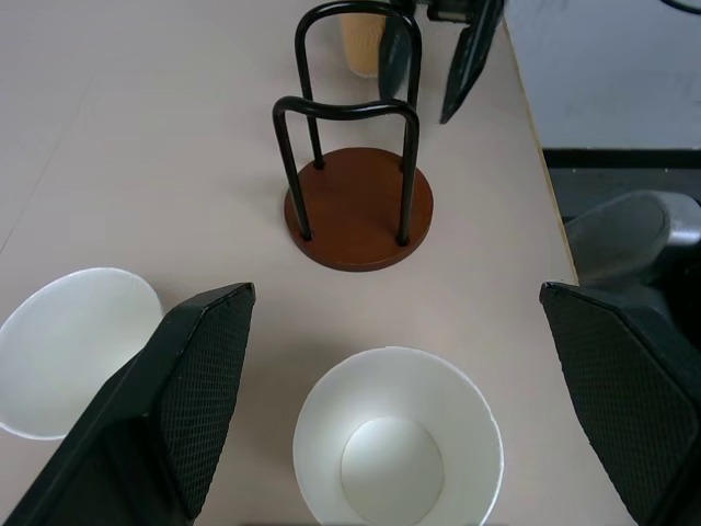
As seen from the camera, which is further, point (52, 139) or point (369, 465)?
point (52, 139)

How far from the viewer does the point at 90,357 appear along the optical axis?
24.6cm

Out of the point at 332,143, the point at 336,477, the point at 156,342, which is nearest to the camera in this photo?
the point at 156,342

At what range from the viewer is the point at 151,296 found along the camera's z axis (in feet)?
0.74

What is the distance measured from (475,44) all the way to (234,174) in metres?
0.19

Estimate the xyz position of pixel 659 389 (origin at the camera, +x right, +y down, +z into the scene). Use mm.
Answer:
(46, 19, 64)

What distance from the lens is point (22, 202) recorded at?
1.061ft

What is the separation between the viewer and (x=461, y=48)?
0.22 m

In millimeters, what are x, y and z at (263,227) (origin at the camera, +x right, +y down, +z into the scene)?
(-61, -26, 301)

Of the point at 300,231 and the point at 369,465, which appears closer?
the point at 369,465

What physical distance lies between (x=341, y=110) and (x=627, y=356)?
0.494 ft

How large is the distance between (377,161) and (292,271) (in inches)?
4.15

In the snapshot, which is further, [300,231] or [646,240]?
[646,240]

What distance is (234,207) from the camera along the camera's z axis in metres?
0.31

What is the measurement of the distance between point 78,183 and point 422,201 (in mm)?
263

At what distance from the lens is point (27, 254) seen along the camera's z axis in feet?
0.98

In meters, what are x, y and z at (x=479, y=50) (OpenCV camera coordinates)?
(0.065, -0.109, 0.217)

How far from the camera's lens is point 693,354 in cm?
6.6

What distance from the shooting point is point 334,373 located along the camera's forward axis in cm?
19.5

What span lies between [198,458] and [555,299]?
0.08 m

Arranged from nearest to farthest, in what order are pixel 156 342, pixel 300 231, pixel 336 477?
1. pixel 156 342
2. pixel 336 477
3. pixel 300 231

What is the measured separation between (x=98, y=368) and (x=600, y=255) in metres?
0.45

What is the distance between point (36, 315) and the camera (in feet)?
0.75
